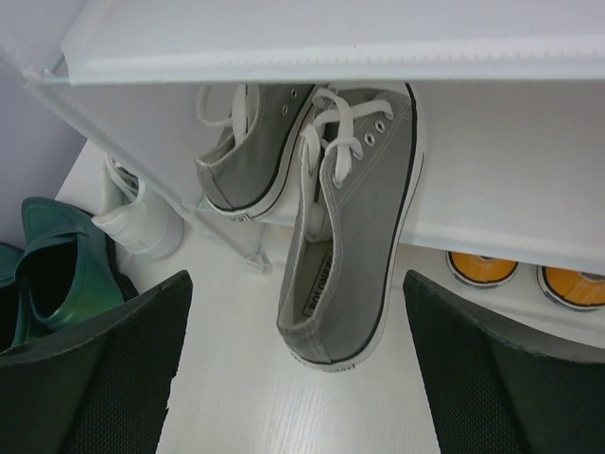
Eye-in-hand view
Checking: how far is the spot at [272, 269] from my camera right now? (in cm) about 45.2 cm
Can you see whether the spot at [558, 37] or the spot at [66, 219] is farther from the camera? the spot at [66, 219]
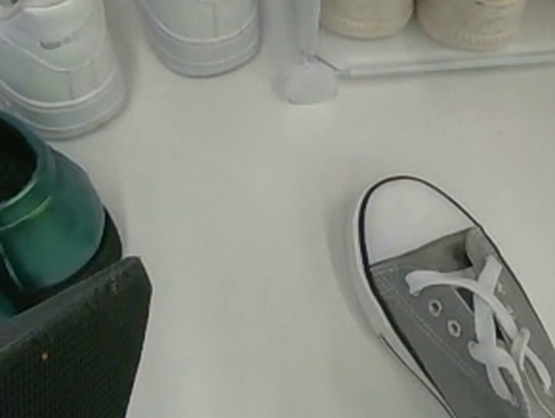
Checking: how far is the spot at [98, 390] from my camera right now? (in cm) about 12.8 cm
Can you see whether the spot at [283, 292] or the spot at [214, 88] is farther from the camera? the spot at [214, 88]
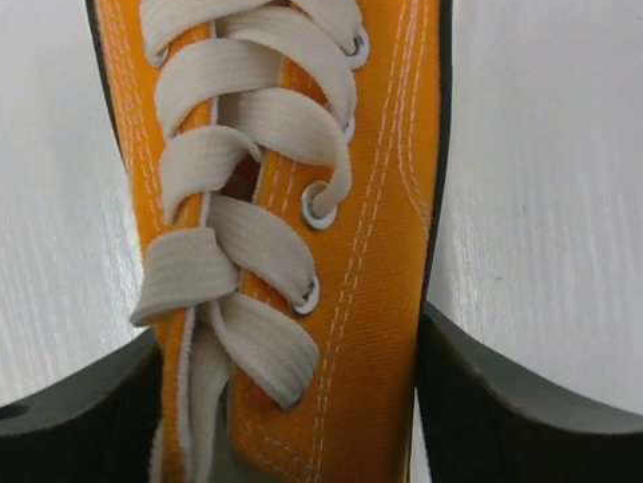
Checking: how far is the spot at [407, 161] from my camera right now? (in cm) about 10.3 cm
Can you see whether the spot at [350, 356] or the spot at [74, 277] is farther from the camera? the spot at [74, 277]
